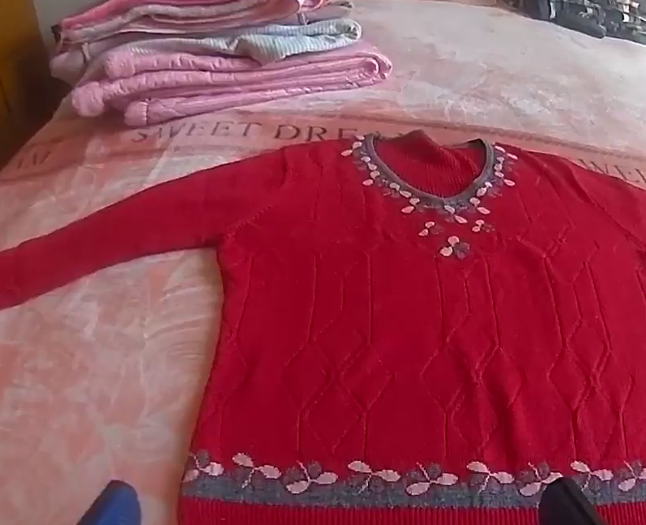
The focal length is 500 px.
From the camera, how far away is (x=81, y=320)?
1.351ft

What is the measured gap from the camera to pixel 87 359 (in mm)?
378

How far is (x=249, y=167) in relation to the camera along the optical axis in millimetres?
579

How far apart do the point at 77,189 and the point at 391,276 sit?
429 millimetres

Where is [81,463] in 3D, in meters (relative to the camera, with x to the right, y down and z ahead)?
(-0.177, 0.138, 0.307)

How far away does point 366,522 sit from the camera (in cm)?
27.3

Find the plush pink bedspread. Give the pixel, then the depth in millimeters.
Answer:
[16,405], 346 millimeters

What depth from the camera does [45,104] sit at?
79.56 inches

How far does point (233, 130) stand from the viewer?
0.665 metres

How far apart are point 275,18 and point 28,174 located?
435 millimetres

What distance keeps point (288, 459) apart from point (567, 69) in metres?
0.965

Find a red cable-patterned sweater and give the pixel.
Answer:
[446, 372]

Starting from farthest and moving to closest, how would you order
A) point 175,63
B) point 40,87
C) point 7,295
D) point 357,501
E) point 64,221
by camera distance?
point 40,87 > point 175,63 > point 64,221 > point 7,295 > point 357,501

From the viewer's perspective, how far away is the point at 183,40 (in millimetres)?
658

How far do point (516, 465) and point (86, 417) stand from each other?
0.317 meters

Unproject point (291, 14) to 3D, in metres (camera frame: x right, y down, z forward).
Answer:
(-0.046, -0.353, 0.641)

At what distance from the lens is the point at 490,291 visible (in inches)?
16.35

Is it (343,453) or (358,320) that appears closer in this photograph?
(343,453)

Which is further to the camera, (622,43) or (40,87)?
(40,87)
